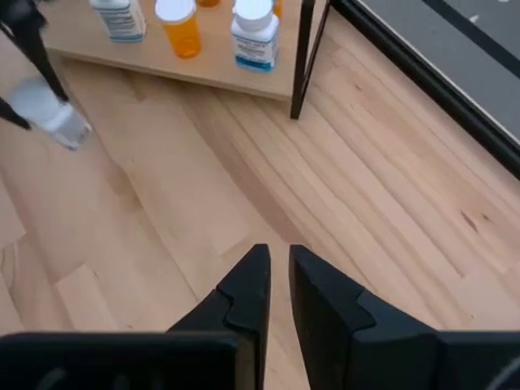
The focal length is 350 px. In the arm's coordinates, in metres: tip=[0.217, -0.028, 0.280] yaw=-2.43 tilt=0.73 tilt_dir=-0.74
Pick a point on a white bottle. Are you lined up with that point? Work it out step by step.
White bottle: at (255, 22)
Spot straight below the gripper: (286, 309)
Error right in the picture ≈ -0.021 m
Error up in the picture ≈ 0.277 m
Picture right, in the arm's axes = (cos(yaw), sin(yaw)) = (cos(-2.43), sin(-2.43)) = (-0.757, -0.653)
Picture up, in the arm's axes = (-sin(yaw), cos(yaw)) = (0.653, -0.757)
Move = error right × picture right + error up × picture up = -0.021 × (-0.757, -0.653) + 0.277 × (0.653, -0.757) = (0.197, -0.196) m
Target = tip + move = (0.217, -0.028) + (0.197, -0.196) = (0.414, -0.224) m
Distance to move = √(0.197² + (-0.196)²) = 0.278 m
Lined up (within 0.02 m)? 0.278 ≥ 0.02, so no
